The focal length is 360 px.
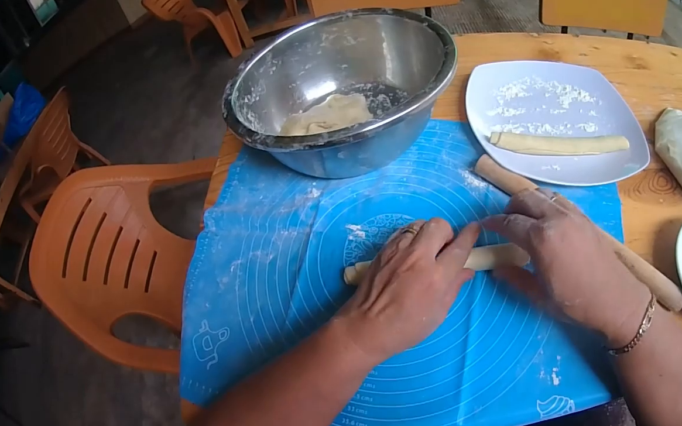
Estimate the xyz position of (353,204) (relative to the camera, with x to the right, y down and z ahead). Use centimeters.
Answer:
(1.4, -1.0, 40.2)

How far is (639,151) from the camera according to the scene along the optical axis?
1.090 ft

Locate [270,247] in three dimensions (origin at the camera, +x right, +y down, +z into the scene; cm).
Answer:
(-8.0, 3.8, 40.1)

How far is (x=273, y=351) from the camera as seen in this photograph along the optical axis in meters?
0.337

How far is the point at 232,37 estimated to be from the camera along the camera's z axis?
1859 mm

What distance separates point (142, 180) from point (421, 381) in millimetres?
899

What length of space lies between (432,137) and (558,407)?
0.335 metres

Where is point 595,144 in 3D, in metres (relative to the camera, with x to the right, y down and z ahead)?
(0.293, -0.091, 0.344)

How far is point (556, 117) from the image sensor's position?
394 mm

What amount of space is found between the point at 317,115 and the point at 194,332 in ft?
0.946

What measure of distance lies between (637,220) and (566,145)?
12.1cm

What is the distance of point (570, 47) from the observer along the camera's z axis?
1.573ft

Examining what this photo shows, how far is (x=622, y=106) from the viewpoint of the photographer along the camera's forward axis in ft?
1.219

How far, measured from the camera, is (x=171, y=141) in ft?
5.921

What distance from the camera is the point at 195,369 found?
13.53 inches

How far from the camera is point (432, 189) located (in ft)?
1.274

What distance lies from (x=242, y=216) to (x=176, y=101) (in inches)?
73.49
